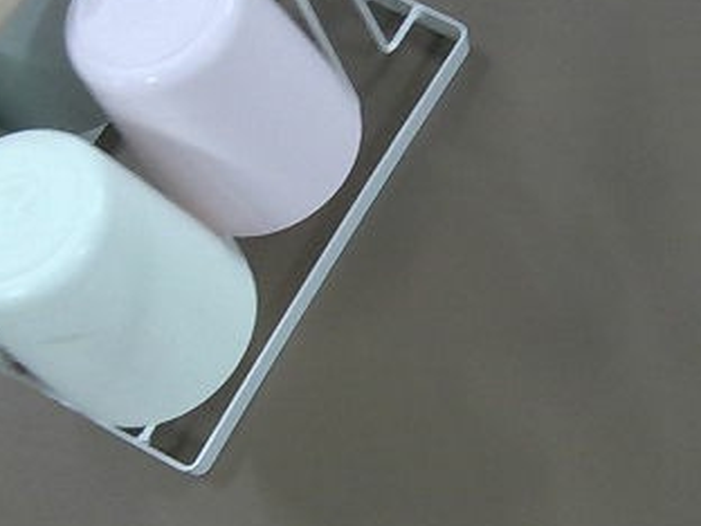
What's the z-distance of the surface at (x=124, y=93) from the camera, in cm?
31.7 cm.
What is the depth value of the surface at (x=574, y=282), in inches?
16.9 in.
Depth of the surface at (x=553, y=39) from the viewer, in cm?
46.9 cm.
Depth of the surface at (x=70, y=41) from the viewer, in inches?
12.7 in.
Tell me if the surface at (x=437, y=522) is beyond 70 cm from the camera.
No.
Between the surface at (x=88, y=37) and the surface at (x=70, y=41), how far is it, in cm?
0.7 cm.
